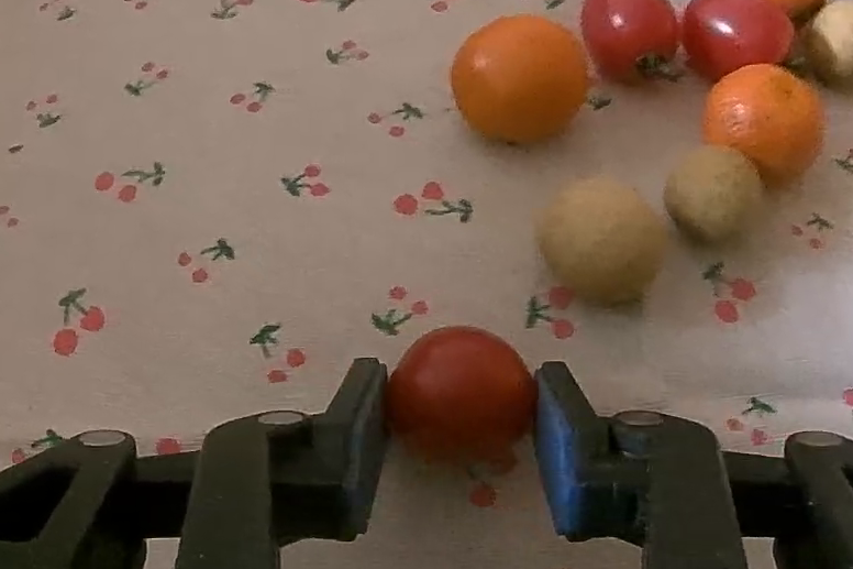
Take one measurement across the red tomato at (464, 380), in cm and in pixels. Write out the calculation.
Physical span ~ 2.6 cm
Edges: (448, 462), (476, 327)
Span in pixels = sqrt((476 - 448)**2 + (462 - 327)**2) = 138 px
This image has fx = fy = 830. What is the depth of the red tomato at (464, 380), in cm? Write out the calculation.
Depth = focal length * physical span / span in pixels = 830 * 2.6 / 138 = 15.6 cm
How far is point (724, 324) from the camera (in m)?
0.196
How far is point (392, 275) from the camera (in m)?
0.199
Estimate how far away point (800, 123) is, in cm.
20.6
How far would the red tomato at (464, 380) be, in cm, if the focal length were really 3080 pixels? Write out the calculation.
Depth = focal length * physical span / span in pixels = 3080 * 2.6 / 138 = 58.0 cm
